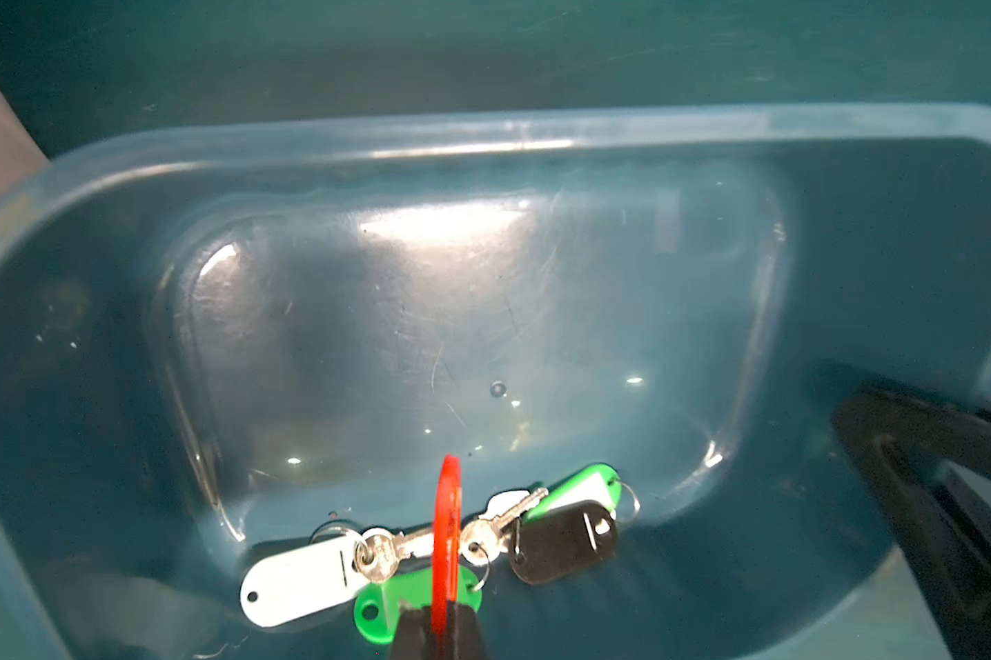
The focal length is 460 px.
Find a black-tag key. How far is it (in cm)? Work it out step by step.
Pixel: (566, 541)
Edge pixels: (511, 558), (616, 526)
Size in pixels = √((616 - 511)² + (558 - 526)²) = 110 px
Actual size ≈ 4.6 cm
Distance from the camera = focal length × actual size / size in pixels = 460 × 4.6 / 110 = 19.2 cm
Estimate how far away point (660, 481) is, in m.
0.205
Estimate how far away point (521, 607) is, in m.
0.190
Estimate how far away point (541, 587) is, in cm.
19.3
